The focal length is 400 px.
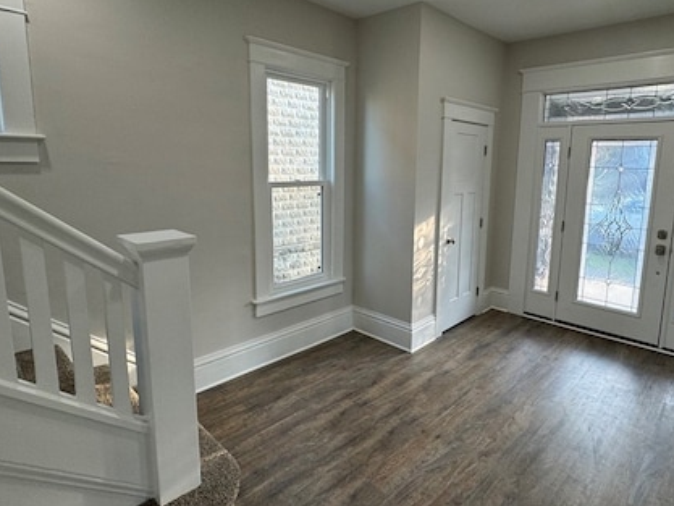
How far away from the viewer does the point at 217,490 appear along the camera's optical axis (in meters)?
1.81

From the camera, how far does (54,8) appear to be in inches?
82.8

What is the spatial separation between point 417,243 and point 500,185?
1470 millimetres

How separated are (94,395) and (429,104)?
9.16ft

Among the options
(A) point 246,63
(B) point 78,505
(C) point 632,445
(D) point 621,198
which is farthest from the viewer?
(D) point 621,198

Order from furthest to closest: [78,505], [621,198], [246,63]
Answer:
[621,198] > [246,63] > [78,505]

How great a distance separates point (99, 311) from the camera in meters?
2.47

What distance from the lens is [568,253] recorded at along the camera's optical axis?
3.70 metres

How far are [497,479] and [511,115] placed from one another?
10.8ft

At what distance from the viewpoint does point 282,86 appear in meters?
3.06

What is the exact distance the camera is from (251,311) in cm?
316

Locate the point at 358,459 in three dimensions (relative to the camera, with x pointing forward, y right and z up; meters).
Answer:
(2.25, 0.13, -1.10)

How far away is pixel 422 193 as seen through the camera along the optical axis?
10.6 ft

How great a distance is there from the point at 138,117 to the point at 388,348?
99.4 inches

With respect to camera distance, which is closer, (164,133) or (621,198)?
(164,133)

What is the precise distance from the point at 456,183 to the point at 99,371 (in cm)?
295

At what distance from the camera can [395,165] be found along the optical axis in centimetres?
325

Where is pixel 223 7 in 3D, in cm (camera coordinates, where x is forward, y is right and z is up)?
(262, -73, 164)

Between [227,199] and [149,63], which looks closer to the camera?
[149,63]

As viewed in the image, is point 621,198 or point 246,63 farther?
point 621,198

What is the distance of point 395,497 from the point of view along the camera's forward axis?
6.58 feet

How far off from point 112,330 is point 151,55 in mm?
1694

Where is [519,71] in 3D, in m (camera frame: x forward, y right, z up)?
(3.73, 1.83, 1.81)
